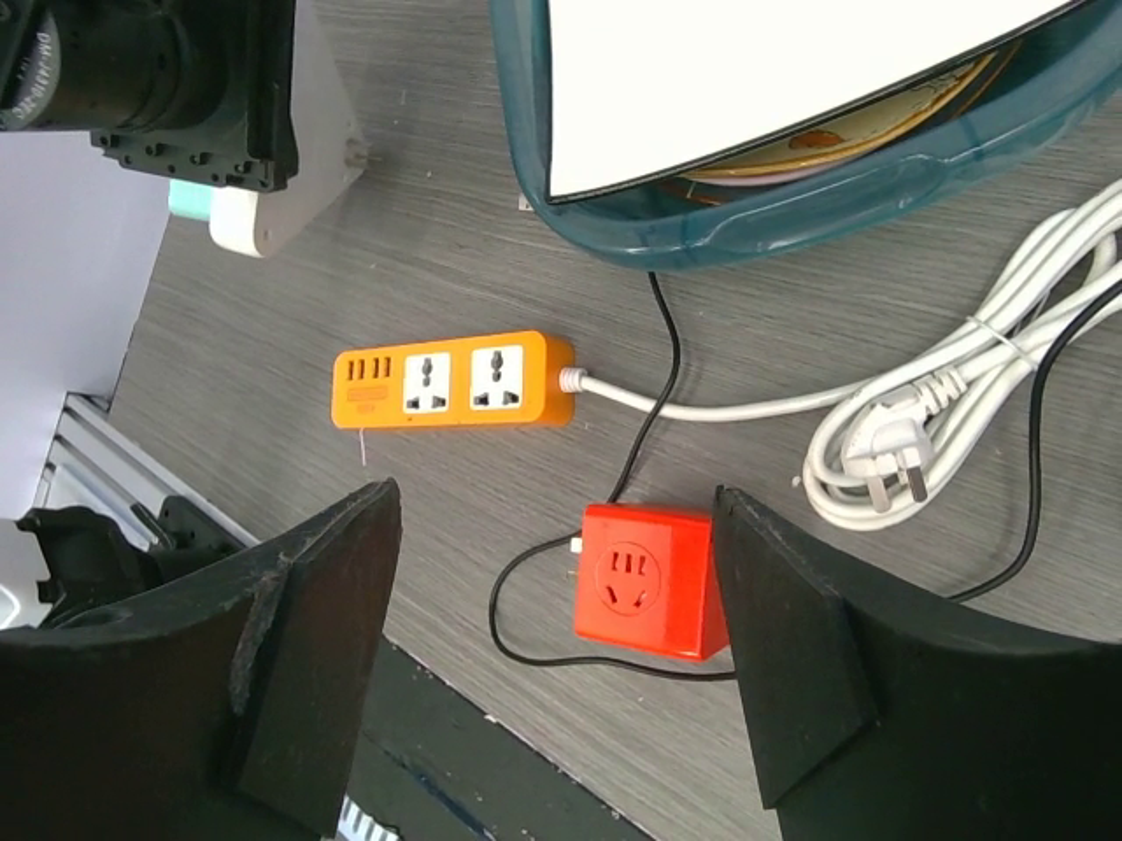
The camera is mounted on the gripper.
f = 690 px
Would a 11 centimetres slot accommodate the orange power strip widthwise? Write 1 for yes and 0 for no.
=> 1
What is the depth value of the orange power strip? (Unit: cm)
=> Approximately 37.8 centimetres.
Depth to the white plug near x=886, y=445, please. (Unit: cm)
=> Approximately 26.9 centimetres.
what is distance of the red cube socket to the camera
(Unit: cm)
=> Approximately 28.7 centimetres.
